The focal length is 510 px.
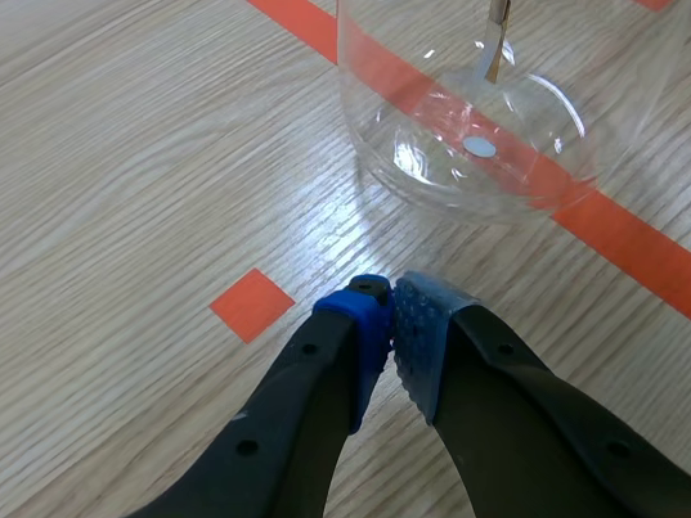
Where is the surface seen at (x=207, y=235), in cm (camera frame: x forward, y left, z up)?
(17.3, 4.7, 0.8)

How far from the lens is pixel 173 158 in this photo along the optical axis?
19.3 centimetres

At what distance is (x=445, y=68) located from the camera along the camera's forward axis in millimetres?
203

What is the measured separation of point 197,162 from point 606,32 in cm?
17.2

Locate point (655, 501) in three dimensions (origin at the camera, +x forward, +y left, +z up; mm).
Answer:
(56, -36, -28)

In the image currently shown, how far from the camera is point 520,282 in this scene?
0.502 feet

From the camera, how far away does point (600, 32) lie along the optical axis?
206 mm

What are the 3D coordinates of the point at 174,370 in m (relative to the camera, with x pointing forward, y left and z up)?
(0.149, 0.051, -0.033)

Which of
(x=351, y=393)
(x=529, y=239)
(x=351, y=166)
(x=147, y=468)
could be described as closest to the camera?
(x=351, y=393)

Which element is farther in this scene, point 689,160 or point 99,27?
point 99,27

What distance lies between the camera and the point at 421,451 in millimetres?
132

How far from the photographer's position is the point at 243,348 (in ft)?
0.495

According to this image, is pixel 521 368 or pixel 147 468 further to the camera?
pixel 147 468

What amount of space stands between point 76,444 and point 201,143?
0.371ft

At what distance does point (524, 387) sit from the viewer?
0.078m

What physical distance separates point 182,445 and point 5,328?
7.5 centimetres

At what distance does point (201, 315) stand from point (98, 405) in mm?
39

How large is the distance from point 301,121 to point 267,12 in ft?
0.242

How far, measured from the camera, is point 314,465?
8.0 centimetres

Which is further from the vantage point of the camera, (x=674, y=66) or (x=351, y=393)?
(x=674, y=66)

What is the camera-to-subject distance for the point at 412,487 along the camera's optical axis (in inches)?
5.02

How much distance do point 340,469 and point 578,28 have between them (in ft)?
0.641

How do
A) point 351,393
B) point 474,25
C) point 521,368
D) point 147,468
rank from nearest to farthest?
point 521,368, point 351,393, point 147,468, point 474,25
